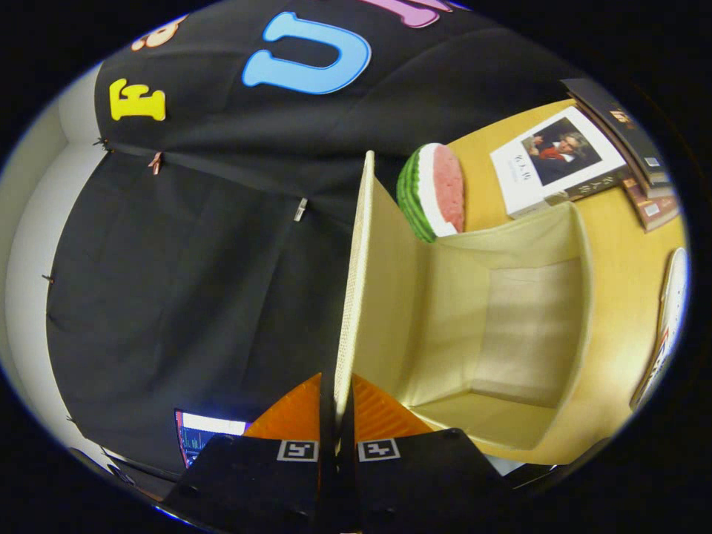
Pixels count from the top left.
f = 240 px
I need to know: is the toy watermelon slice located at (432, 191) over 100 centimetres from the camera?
No.

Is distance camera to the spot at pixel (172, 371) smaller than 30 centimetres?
No.

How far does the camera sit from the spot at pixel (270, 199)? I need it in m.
The camera is 1.007 metres from the spot at pixel (270, 199).

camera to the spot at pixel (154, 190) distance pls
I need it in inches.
Roughly 29.6 inches from the viewpoint.

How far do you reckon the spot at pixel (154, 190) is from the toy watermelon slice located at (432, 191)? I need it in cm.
It's about 110.4 centimetres.

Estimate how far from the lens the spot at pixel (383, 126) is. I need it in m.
Looks like 0.659 metres.

